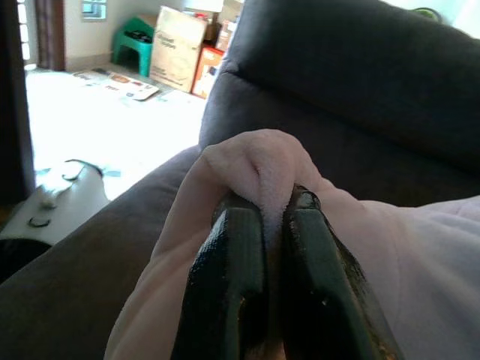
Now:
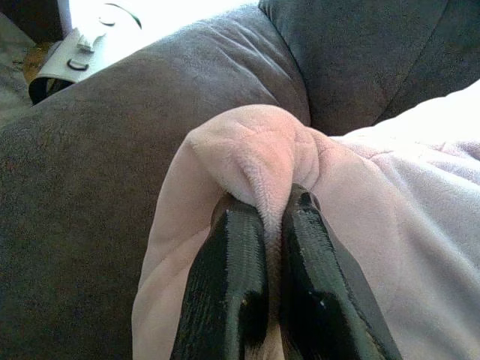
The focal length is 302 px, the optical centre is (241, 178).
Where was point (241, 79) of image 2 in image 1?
hidden
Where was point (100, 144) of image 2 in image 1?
[55, 322]
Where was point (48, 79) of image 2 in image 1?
[8, 240]
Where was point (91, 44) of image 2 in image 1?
[54, 200]
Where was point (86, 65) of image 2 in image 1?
[48, 220]
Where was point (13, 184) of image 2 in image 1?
out of view
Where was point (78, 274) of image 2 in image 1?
out of view
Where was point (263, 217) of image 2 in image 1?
moved
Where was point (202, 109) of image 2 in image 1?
hidden
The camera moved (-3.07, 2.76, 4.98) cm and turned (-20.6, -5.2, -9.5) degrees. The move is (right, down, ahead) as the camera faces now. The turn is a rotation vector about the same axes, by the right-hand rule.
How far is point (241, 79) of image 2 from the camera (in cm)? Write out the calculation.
Match in image 1: hidden, so can't triangulate
Estimated depth ≈ 40.8 cm
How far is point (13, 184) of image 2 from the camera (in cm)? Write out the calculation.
Match in image 1: out of view, so can't triangulate
Estimated depth ≈ 22.3 cm
